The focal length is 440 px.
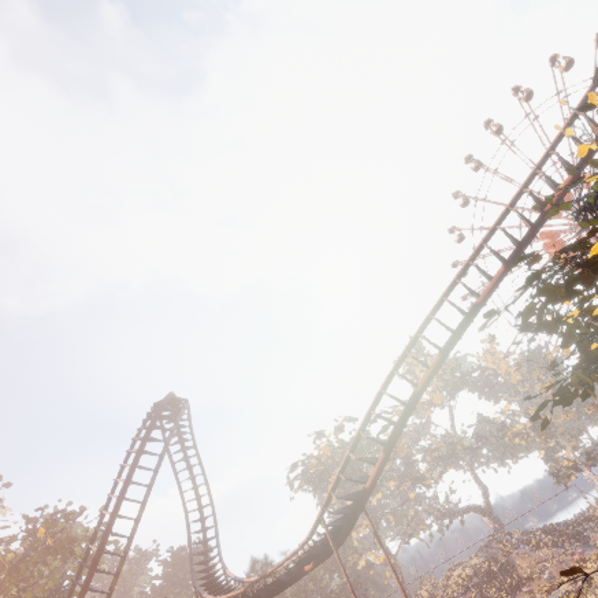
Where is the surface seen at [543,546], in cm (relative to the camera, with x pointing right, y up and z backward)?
(2917, -2922, -4952)

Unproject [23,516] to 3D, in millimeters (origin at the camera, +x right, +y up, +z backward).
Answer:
(-15482, -12419, -26626)

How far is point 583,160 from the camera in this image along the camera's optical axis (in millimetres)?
16380

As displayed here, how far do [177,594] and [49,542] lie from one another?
5780 cm

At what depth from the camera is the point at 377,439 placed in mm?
17606

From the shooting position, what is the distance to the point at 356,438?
58.0 ft

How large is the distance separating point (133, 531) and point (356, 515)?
568 inches

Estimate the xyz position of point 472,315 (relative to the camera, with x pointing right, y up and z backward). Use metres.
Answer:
(7.25, -0.67, -17.44)

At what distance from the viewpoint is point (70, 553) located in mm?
28598

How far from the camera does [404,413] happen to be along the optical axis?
17667 millimetres

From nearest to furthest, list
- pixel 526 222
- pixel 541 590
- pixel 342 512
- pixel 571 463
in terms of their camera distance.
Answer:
pixel 526 222, pixel 342 512, pixel 541 590, pixel 571 463

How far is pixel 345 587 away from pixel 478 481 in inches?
1236

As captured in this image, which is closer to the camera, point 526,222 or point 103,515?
point 526,222

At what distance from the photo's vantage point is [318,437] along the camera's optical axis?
188ft

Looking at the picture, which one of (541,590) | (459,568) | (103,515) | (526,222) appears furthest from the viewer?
(459,568)

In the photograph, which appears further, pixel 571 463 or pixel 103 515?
pixel 571 463

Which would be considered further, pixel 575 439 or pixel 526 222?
pixel 575 439

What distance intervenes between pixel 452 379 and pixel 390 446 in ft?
180

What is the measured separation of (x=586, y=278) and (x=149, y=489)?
27770 mm

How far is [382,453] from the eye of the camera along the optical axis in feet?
58.0

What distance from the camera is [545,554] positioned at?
159 feet

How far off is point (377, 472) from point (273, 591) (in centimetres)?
1151

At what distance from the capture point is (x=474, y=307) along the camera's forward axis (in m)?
17.5
